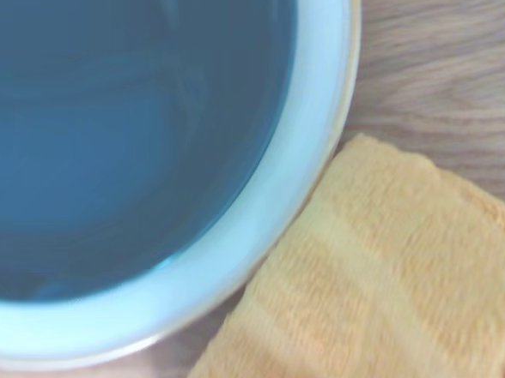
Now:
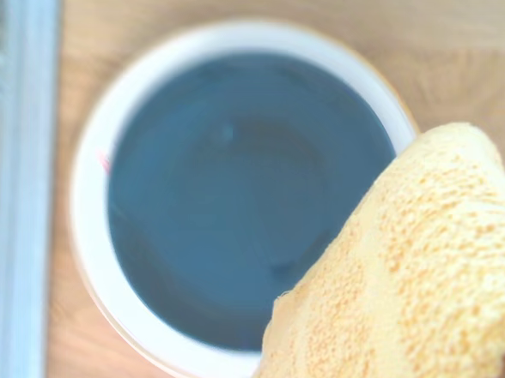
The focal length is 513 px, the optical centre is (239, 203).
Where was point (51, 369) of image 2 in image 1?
out of view
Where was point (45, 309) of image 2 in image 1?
out of view
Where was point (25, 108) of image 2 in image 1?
out of view
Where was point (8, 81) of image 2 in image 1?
out of view
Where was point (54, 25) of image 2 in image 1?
out of view
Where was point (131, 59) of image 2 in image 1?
out of view
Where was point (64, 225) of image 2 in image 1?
out of view
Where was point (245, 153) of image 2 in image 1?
out of view
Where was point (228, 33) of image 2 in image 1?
out of view
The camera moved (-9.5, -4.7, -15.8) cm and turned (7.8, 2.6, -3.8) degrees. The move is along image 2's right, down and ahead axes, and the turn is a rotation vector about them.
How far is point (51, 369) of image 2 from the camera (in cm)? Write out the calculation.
In image 1: out of view, so can't triangulate
Depth ≈ 37.8 cm
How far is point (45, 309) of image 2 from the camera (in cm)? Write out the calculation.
In image 1: out of view, so can't triangulate
Depth ≈ 38.0 cm
